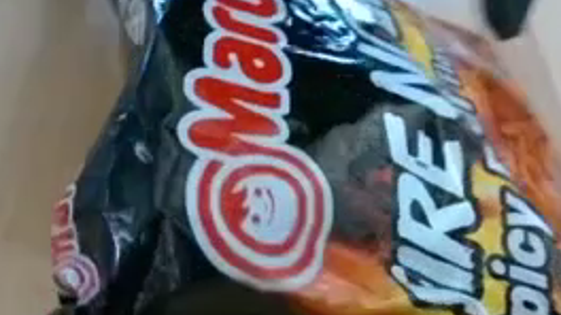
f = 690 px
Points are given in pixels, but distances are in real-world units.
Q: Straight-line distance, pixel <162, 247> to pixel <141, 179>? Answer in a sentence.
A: Taking depth into account, pixel <162, 247> and pixel <141, 179> are 0.4 inches apart.
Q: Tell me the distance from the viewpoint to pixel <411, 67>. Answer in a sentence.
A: The range from the camera to pixel <411, 67> is 5.3 inches.
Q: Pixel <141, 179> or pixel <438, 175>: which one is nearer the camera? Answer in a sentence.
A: Between pixel <438, 175> and pixel <141, 179>, the nearer to the camera turns out to be pixel <141, 179>.
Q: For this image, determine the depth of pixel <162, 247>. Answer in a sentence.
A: Looking through the camera, pixel <162, 247> is about 3.7 inches away.
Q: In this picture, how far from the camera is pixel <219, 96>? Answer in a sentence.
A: Seen from the camera, pixel <219, 96> lies at a depth of 4.2 inches.
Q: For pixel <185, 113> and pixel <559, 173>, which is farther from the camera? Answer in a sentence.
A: Of pixel <185, 113> and pixel <559, 173>, the one farther from the camera is pixel <559, 173>.
